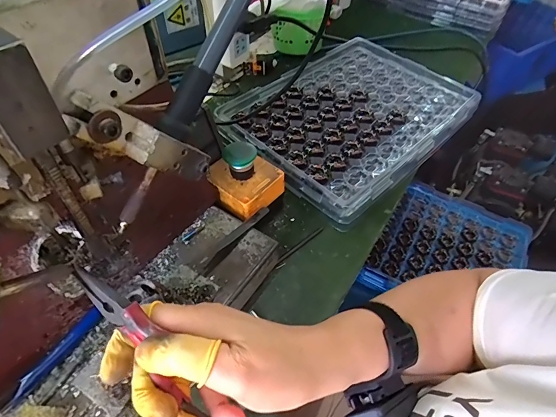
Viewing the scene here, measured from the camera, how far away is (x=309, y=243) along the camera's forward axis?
1.491ft

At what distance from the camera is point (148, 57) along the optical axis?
0.681 ft

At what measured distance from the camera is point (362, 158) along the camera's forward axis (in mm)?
515

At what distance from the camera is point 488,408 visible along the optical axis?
0.23m

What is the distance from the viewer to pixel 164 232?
378mm

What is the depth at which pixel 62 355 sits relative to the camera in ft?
1.04

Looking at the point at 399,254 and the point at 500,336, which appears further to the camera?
the point at 399,254

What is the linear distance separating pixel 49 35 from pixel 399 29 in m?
0.91

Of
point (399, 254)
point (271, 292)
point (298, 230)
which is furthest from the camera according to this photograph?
point (399, 254)

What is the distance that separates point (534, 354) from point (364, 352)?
114 millimetres

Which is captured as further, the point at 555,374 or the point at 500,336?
the point at 500,336

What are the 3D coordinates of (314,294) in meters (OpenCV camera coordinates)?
(0.042, 0.098, 0.409)

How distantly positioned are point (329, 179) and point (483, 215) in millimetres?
461

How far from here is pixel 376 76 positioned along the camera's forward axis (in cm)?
65.3

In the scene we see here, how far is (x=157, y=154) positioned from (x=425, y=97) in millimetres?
552

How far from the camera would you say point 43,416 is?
0.28m

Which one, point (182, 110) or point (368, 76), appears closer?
point (182, 110)

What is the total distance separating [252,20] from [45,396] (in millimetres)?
543

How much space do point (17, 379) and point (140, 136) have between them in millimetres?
236

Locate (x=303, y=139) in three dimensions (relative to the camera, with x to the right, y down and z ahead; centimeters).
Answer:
(3.8, -10.1, 53.1)

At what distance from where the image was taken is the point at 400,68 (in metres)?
0.66

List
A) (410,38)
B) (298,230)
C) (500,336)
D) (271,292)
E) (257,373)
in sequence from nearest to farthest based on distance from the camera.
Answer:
1. (257,373)
2. (500,336)
3. (271,292)
4. (298,230)
5. (410,38)

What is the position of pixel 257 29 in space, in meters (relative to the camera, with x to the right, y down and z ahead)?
(-0.033, -0.288, 0.583)
